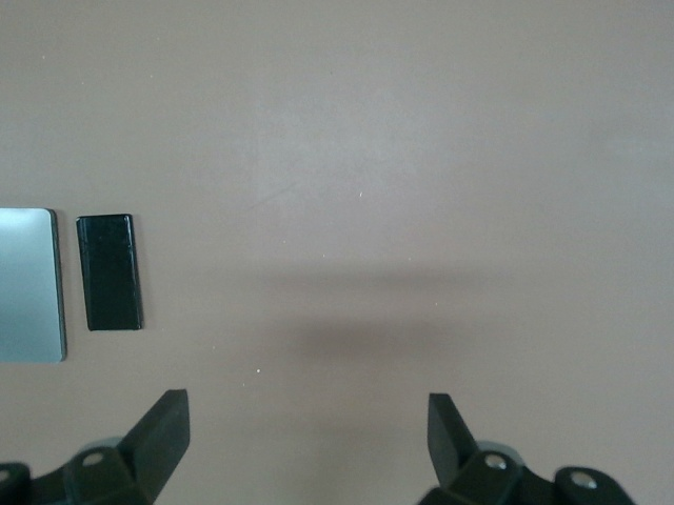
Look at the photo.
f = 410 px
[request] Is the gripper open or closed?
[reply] The gripper is open, with its two fingers spread wide apart.
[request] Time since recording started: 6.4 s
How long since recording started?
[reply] 6.4 s
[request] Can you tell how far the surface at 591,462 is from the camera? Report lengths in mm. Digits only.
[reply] 567
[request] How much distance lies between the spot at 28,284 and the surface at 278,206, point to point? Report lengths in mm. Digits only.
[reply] 353
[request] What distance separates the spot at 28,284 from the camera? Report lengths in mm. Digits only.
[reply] 542
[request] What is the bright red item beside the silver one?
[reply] The item beside the silver one isn't red; it's a glossy black rectangular object.
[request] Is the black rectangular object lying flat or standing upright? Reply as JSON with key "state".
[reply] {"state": "lying flat"}
